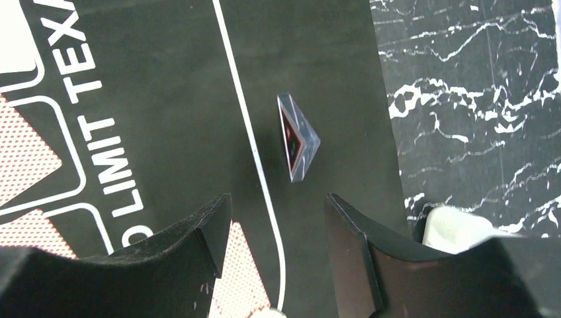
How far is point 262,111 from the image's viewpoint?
22.8 cm

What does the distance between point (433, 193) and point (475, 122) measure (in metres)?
0.079

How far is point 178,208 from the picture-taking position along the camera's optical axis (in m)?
0.223

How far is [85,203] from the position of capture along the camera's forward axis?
0.208 meters

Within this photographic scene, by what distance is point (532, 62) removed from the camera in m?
0.278

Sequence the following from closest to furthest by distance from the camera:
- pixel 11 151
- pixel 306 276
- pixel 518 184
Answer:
pixel 11 151 → pixel 306 276 → pixel 518 184

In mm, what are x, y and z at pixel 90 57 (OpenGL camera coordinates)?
(-132, 73, -198)

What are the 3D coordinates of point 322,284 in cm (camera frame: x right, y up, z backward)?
(3.7, -11.0, -25.8)

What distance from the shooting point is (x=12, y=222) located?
0.656 feet

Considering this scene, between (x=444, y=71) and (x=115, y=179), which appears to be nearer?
(x=115, y=179)

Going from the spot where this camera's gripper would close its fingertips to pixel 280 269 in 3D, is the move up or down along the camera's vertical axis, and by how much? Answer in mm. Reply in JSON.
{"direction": "down", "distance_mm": 74}

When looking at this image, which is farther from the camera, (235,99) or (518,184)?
(518,184)

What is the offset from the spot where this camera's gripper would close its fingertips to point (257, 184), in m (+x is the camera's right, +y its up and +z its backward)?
(-0.017, 0.001, -0.085)

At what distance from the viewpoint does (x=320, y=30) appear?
22.9cm

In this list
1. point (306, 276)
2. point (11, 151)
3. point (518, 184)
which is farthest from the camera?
point (518, 184)

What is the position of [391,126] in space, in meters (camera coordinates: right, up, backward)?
(0.098, 0.032, -0.253)

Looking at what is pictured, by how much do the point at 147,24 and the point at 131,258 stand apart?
0.192 meters

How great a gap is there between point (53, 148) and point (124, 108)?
0.056 m

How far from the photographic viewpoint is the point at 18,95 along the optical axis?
0.191 meters

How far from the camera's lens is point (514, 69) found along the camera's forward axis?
27.4 centimetres

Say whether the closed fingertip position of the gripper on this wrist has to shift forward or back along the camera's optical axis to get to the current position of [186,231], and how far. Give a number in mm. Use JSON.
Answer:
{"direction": "back", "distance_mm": 56}

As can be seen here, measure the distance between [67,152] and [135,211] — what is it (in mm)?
62

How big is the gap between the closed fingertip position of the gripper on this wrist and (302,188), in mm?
95

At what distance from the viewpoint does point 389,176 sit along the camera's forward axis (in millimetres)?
259

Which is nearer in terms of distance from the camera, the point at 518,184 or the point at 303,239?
the point at 303,239

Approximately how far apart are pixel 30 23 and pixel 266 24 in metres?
0.158

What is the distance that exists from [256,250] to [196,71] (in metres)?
0.150
